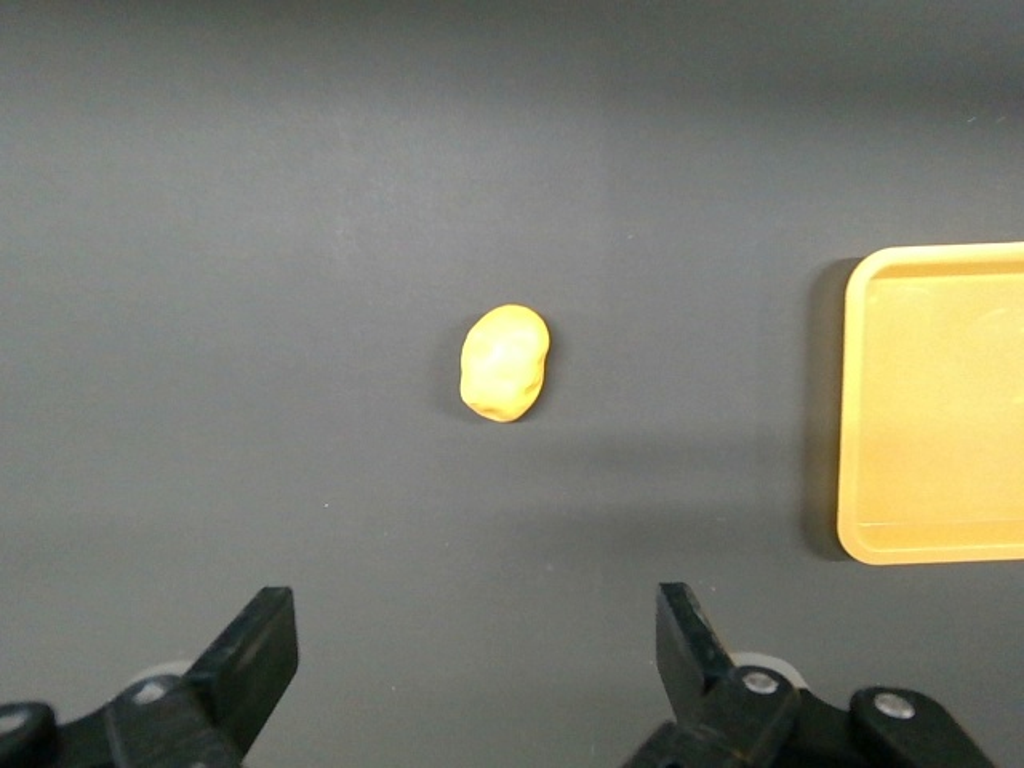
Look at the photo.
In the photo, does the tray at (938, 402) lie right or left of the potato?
right
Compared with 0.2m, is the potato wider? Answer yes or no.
No.
